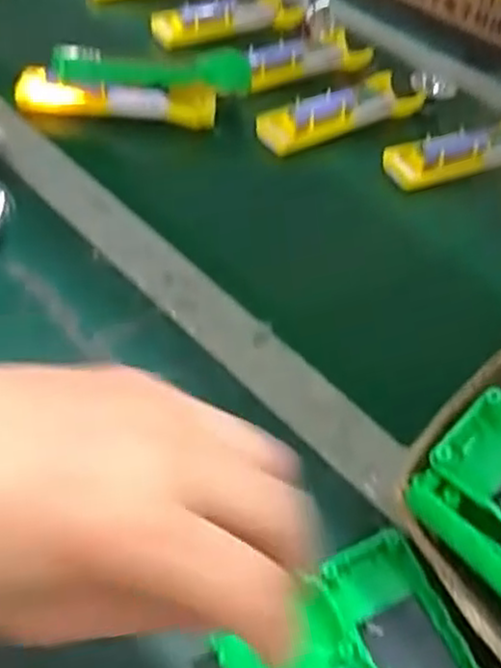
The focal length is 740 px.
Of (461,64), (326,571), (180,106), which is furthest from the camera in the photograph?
(461,64)

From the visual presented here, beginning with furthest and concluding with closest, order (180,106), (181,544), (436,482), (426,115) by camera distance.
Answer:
1. (426,115)
2. (180,106)
3. (436,482)
4. (181,544)

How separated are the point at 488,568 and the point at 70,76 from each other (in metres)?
0.494

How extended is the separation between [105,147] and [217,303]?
23.9 cm

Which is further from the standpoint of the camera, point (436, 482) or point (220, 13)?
point (220, 13)

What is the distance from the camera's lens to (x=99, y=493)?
175 mm

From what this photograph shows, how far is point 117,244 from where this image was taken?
1.684 feet

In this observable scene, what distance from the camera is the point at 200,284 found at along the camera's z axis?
483 millimetres

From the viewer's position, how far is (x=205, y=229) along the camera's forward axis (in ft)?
2.283

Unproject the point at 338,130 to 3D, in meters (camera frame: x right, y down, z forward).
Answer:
(0.078, -0.181, 0.639)

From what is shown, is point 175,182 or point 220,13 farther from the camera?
point 220,13

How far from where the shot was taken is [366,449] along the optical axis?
40.6 centimetres

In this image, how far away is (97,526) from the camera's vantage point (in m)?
0.174

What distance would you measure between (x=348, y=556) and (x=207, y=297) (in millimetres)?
194

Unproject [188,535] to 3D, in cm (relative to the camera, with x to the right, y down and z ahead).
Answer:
(-1.5, 4.8, 18.1)

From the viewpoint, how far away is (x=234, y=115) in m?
0.719

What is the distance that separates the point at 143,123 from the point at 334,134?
16.8cm

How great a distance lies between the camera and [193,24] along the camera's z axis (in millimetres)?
727

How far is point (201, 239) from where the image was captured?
703 millimetres

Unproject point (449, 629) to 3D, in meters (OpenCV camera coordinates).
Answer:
(0.085, 0.125, 0.322)

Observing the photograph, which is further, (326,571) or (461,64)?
(461,64)

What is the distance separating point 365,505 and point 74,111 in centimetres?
41.1

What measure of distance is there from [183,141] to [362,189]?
0.170 m
